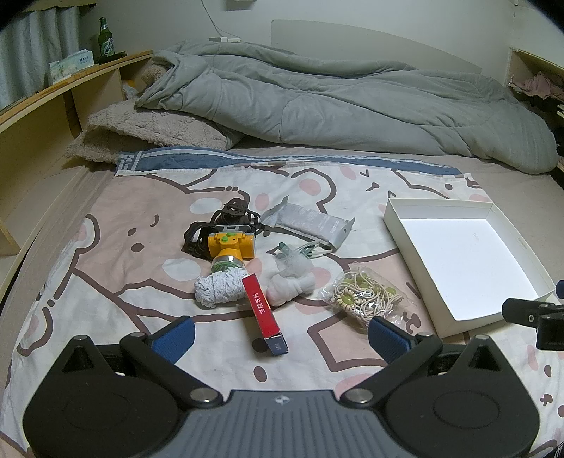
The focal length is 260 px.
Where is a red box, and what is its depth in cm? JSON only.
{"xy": [273, 336], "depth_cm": 27.3}
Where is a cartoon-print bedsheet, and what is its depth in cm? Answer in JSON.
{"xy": [124, 276], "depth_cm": 36.2}
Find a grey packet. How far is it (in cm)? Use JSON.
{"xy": [296, 218], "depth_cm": 46.4}
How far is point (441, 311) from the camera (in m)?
0.306
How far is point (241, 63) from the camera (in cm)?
69.2
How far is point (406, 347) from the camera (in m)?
0.097
